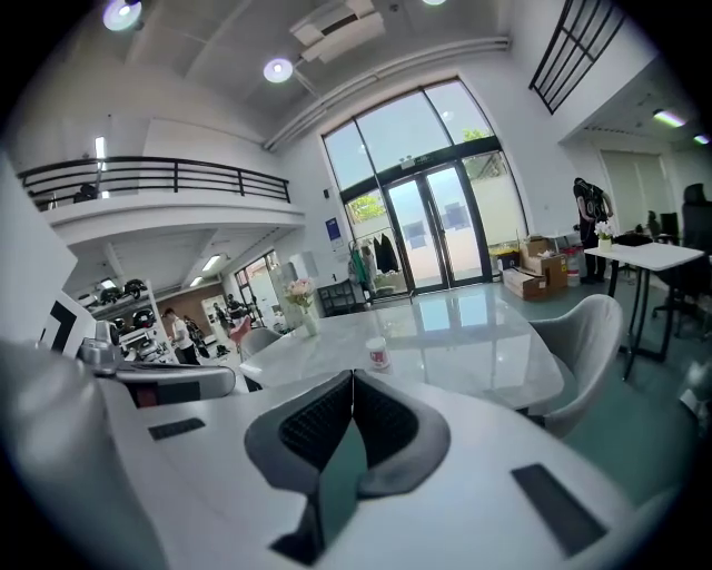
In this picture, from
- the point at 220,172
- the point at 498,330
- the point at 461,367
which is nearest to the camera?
the point at 461,367

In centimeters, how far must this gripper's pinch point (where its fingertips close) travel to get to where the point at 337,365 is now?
45.9

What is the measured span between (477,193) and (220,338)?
8.634 m

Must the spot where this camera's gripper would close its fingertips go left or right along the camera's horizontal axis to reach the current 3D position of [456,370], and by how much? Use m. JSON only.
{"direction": "right", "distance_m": 0.247}

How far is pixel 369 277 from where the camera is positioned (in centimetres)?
335.5

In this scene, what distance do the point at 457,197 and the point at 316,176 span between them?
3034 mm

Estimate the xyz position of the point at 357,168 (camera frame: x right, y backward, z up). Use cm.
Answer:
(6.2, -325.0, 269.5)

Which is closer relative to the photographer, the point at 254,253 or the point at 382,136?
the point at 382,136

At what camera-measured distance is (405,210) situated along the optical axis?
3.117 meters

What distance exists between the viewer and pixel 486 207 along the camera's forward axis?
2.445 m

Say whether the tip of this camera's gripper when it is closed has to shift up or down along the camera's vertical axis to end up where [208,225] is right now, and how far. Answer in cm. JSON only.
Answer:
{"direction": "up", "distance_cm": 106.5}

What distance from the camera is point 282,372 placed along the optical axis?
558mm

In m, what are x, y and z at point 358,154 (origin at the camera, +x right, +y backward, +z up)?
(0.087, -3.139, 3.025)

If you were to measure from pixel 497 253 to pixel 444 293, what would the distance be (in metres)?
1.254

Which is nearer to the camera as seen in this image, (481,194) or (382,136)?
(481,194)

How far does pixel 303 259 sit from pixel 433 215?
294.3 centimetres

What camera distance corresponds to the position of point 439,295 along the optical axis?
3.000 meters

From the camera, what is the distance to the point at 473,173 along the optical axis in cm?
237.4

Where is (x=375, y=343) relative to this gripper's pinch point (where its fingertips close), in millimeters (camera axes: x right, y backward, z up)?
(63, -339, -92)

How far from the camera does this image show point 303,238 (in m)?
3.952

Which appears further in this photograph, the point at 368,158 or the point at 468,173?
the point at 368,158

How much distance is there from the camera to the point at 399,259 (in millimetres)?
3335

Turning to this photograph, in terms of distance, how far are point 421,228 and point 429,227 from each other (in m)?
0.175

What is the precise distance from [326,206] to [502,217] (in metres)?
3.555

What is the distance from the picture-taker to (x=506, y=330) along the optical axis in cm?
38.9

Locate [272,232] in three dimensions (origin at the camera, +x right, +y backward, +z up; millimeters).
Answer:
(-2271, -4207, 1596)

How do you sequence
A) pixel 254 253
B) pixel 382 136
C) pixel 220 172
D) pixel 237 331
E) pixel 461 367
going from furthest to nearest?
pixel 254 253
pixel 237 331
pixel 382 136
pixel 220 172
pixel 461 367
